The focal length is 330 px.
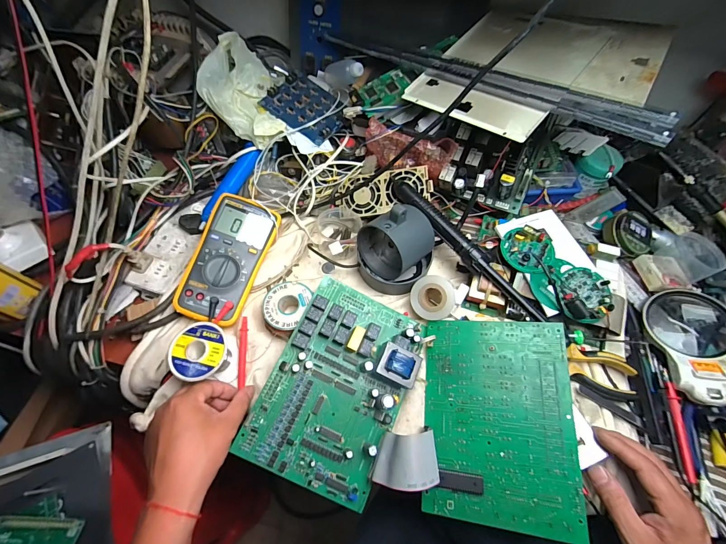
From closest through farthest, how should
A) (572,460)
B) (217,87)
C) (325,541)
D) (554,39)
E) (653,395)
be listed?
1. (572,460)
2. (653,395)
3. (554,39)
4. (217,87)
5. (325,541)

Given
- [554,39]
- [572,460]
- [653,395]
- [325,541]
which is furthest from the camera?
[325,541]

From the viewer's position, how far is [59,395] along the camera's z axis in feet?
2.183

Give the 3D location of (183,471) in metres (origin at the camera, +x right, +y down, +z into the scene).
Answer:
(-0.169, 0.187, 0.312)

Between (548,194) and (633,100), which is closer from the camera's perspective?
(633,100)

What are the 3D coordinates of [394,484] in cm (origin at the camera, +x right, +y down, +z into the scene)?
(3.2, 21.8, 34.1)

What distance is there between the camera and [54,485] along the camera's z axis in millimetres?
476

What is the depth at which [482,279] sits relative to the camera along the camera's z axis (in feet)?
1.493

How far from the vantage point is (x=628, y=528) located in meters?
0.314

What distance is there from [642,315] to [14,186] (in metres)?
0.892

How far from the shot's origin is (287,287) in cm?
44.8

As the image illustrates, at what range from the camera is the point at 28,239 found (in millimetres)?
493

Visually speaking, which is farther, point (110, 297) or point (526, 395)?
point (110, 297)

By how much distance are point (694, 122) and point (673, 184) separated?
0.123 m

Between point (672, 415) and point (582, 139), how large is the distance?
40.8 cm

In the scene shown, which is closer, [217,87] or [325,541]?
[217,87]

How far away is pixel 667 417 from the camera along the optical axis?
0.393 metres

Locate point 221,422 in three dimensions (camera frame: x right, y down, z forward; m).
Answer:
(-0.149, 0.158, 0.349)

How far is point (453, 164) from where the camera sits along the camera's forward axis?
488 mm

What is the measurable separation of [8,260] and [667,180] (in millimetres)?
980

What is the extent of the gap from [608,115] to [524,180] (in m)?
0.122

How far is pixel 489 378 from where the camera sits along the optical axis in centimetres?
39.9

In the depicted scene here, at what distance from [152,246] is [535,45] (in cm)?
61.9
